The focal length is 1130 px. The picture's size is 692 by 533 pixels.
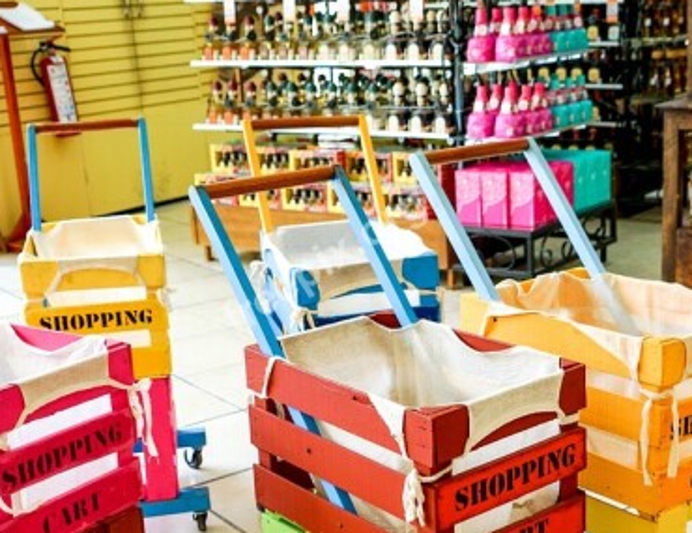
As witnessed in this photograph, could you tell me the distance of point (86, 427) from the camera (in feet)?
7.73

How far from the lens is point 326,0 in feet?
23.7

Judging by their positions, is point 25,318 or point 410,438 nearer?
point 410,438

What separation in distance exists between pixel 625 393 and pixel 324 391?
700 mm

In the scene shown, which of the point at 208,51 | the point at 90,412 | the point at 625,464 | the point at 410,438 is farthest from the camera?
the point at 208,51

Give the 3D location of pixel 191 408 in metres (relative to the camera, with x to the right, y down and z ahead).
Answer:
(-0.63, 0.58, 4.63)

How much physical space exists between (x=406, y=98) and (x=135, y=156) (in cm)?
340

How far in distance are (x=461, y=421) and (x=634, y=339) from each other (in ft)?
1.76

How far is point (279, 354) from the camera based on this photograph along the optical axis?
2.41 m

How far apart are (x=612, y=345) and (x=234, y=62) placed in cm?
538

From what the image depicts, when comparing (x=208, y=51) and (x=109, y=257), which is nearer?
(x=109, y=257)

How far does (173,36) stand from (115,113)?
88 cm

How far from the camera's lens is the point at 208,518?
3.62 metres

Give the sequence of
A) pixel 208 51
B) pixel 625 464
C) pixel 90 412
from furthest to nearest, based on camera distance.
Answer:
pixel 208 51
pixel 90 412
pixel 625 464

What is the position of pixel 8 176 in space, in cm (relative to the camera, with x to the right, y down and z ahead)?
(-241, -63, 822)

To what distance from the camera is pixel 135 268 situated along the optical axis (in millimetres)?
3363

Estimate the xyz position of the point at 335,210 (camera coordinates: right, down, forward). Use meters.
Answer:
(-0.06, -0.33, 6.78)

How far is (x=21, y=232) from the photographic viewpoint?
8191 millimetres

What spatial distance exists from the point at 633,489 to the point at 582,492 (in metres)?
0.17

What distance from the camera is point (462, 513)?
2012mm

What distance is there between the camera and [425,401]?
8.33 ft

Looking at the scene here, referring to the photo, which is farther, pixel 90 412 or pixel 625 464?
pixel 90 412

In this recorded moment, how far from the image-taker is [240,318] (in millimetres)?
5916
